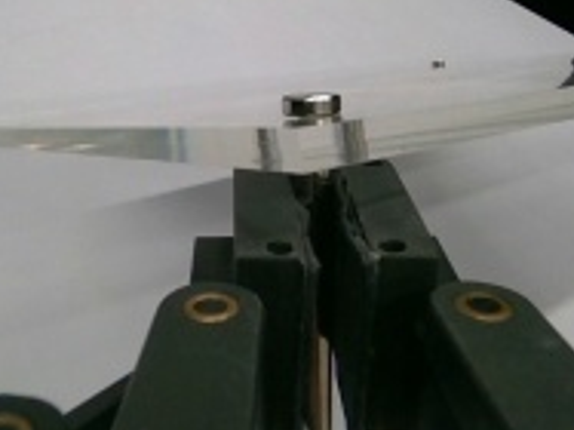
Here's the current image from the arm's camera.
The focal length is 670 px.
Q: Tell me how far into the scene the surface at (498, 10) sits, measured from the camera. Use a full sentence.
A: The depth of the surface at (498, 10) is 61.0 centimeters.
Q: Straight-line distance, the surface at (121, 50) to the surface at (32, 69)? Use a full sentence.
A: The direct distance between the surface at (121, 50) and the surface at (32, 69) works out to 5.7 centimeters.
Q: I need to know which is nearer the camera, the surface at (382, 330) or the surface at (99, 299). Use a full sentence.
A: Weighing the surface at (382, 330) against the surface at (99, 299) for camera distance, the nearer is the surface at (382, 330).
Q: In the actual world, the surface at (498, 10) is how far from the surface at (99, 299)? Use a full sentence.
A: A straight line from the surface at (498, 10) to the surface at (99, 299) would be 50.8 centimeters long.
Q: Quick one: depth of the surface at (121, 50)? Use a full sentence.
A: Measured from the camera, the surface at (121, 50) is 36.7 centimeters away.
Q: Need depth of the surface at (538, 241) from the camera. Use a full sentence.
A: The distance between the lens and the surface at (538, 241) is 33.3 centimeters.
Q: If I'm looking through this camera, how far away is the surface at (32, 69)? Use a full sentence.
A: The distance from the camera to the surface at (32, 69) is 32.7 centimeters.
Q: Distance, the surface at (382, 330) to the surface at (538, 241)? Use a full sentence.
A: Going straight from the surface at (382, 330) to the surface at (538, 241) covers 27.6 centimeters.
